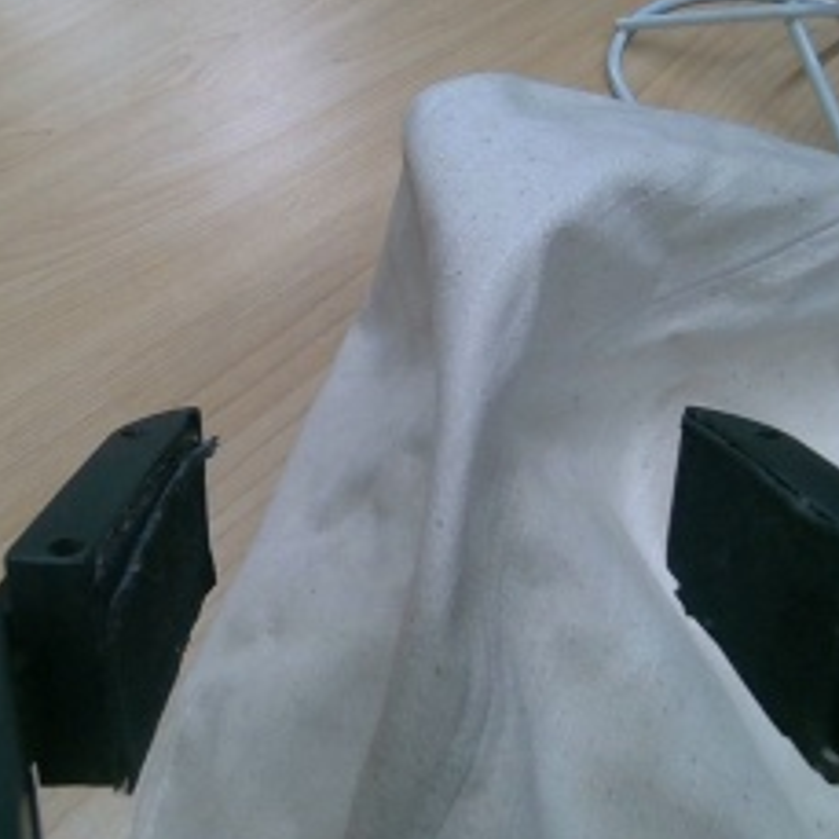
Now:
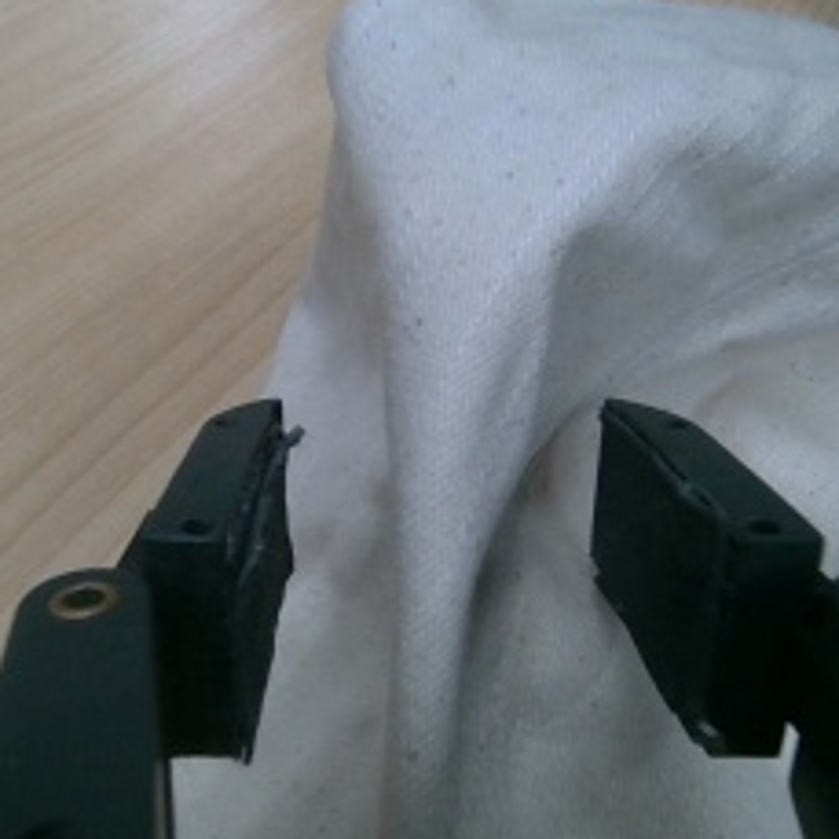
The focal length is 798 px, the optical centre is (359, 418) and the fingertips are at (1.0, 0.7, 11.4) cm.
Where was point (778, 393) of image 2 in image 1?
[722, 393]
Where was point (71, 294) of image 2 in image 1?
[169, 310]
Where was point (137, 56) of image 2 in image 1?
[234, 133]
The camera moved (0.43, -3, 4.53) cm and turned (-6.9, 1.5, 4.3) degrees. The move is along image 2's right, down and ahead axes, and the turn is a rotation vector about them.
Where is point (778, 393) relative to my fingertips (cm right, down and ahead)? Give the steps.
Match in image 1: (722, 393)
Lens distortion: small
Corrected for the turn = (722, 393) rotated by (6.9, -1.5, -4.3) degrees = (695, 270)
Disparity in y = 270 − 393 = -123 px
Pixels from centre = 270 − 418 = -148 px
Depth = (focal length × move down − pixels from centre × move ahead) / disparity = (798 × (-3) − (-148) × 4.53) / (-123) = (-2394 − (-670.44)) / (-123) = -1723.56 / (-123) = 14.0 cm
Right of the camera = (x − centre x) × depth / focal length = (778 − 359) × 14.0 / 798 = 7.4 cm
Down from the camera = (y − centre y) × depth / focal length = (393 − 418) × 14.0 / 798 = -0.4 cm
Offset = (right, down, depth) − fingertips = (7.4, -0.4, 14.0) − (1.0, 0.7, 11.4) = (6.4, -1.1, 2.6) cm
Would the fingertips close on that exact spot? no
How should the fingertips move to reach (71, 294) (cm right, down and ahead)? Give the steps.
Match in image 1: (169, 310)
Lens distortion: small
Corrected for the turn = (169, 310) rotated by (6.9, -1.5, -4.3) degrees = (131, 225)
Disparity in y = 225 − 294 = -69 px
Pixels from centre = 225 − 418 = -193 px
Depth = (focal length × move down − pixels from centre × move ahead) / disparity = (798 × (-3) − (-193) × 4.53) / (-69) = (-2394 − (-874.29)) / (-69) = -1519.71 / (-69) = 22.0 cm
Right of the camera = (x − centre x) × depth / focal length = (71 − 359) × 22.0 / 798 = -7.9 cm
Down from the camera = (y − centre y) × depth / focal length = (294 − 418) × 22.0 / 798 = -3.4 cm
Offset = (right, down, depth) − fingertips = (-7.9, -3.4, 22.0) − (1.0, 0.7, 11.4) = (-8.9, -4.1, 10.6) cm
Would the fingertips close on that exact spot? no
